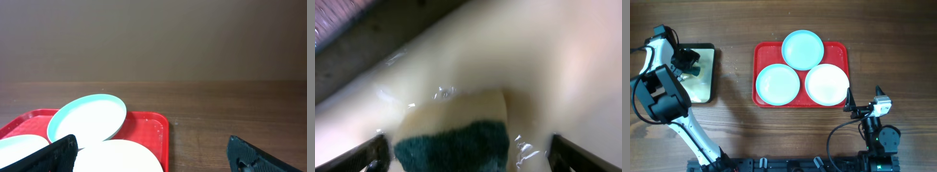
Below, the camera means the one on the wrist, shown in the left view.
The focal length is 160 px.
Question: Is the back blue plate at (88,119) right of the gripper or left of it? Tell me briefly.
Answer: Left.

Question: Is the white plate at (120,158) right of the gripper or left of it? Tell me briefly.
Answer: Left.

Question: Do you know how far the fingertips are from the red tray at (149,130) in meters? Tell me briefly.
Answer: 0.283 m from the fingertips.

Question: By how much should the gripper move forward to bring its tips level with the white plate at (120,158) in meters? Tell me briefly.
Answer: About 0.137 m, forward only.

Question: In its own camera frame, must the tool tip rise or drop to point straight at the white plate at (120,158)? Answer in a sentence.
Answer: Head down to aim at the white plate at (120,158).

